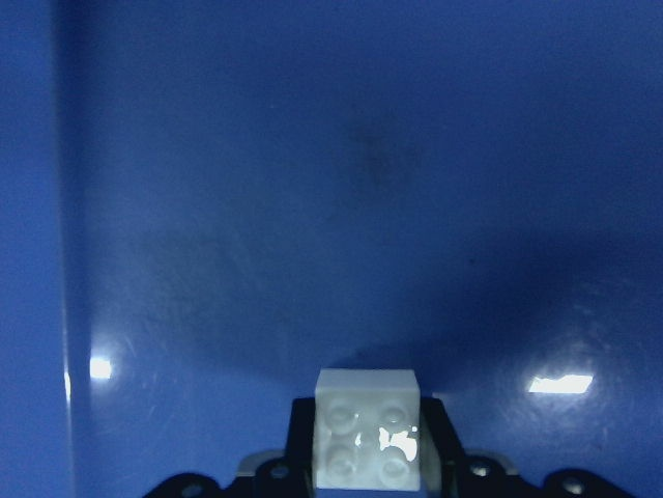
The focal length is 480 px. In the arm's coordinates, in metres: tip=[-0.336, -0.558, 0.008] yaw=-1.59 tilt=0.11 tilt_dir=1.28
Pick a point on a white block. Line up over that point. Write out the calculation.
White block: pixel (369, 425)
Spot straight below the gripper: (371, 423)
Gap right in the image ≈ 0.000 m
Gap up in the image ≈ 0.007 m
Image right, in the arm's axes = (cos(yaw), sin(yaw)) = (cos(-1.59), sin(-1.59)) = (-0.019, -1.000)
Image up, in the arm's axes = (-sin(yaw), cos(yaw)) = (1.000, -0.019)
Move = gap right · image right + gap up · image up = 0.000 · (-0.019, -1.000) + 0.007 · (1.000, -0.019) = (0.007, 0.000) m
Goal = tip + move = (-0.336, -0.558) + (0.007, 0.000) = (-0.329, -0.558) m
Length of the move = √(0.007² + 0.000²) = 0.007 m
Lined up before moving (within 0.02 m)? 0.007 < 0.02, so yes
